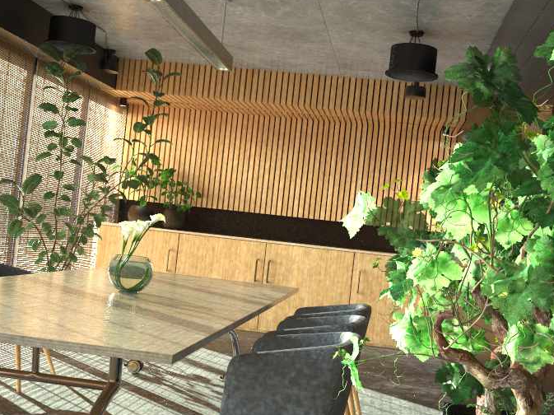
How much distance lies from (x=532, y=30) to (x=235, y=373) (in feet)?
9.90

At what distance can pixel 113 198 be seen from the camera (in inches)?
336

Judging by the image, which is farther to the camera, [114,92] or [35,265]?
[114,92]

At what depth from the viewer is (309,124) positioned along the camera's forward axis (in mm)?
10655

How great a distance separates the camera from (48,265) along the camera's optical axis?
27.7ft

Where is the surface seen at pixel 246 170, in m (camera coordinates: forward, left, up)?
(10.77, 0.44, 0.54)

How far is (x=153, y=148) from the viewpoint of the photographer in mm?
11002

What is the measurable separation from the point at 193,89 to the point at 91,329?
6846mm

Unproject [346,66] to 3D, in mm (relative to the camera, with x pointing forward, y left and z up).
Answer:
(8875, -841, 1711)

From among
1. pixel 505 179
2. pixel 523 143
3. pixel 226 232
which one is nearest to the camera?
pixel 523 143

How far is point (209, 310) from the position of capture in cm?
439

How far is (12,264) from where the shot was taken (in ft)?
27.1

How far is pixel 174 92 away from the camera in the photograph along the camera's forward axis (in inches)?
386

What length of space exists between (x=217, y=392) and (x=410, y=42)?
3.91 meters

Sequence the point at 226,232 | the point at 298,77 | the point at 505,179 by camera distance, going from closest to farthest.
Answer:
1. the point at 505,179
2. the point at 298,77
3. the point at 226,232

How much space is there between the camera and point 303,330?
14.5ft

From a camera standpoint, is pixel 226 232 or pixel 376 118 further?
pixel 226 232

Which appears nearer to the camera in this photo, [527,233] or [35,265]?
[527,233]

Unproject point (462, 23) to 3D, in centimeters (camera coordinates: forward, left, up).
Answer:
(664, -169, 168)

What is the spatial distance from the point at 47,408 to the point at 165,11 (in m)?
2.94

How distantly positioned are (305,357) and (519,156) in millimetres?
2523

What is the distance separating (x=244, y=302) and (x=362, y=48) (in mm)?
3949

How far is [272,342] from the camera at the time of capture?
13.6 feet
